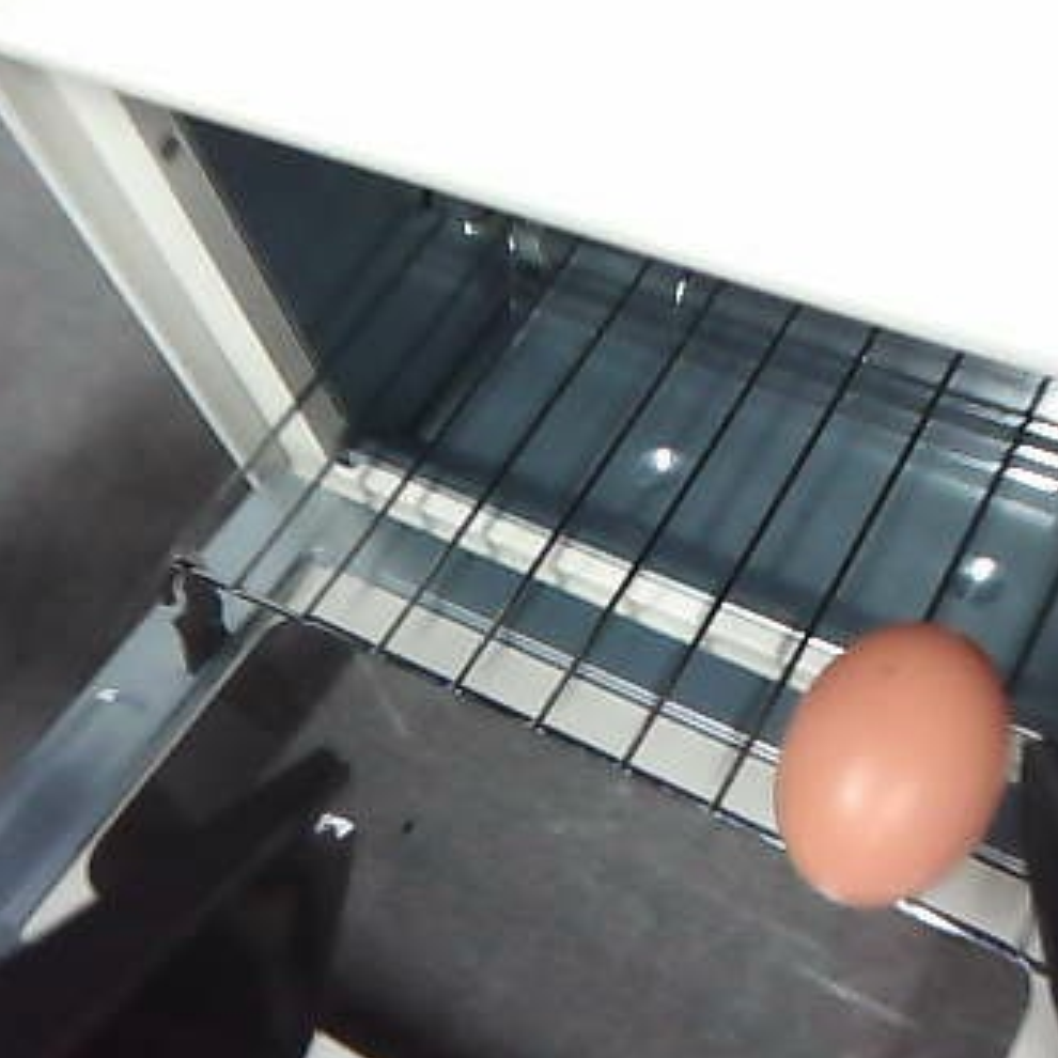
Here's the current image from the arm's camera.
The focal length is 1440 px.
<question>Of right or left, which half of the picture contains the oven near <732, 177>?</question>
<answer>right</answer>
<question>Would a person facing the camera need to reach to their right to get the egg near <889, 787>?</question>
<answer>no</answer>
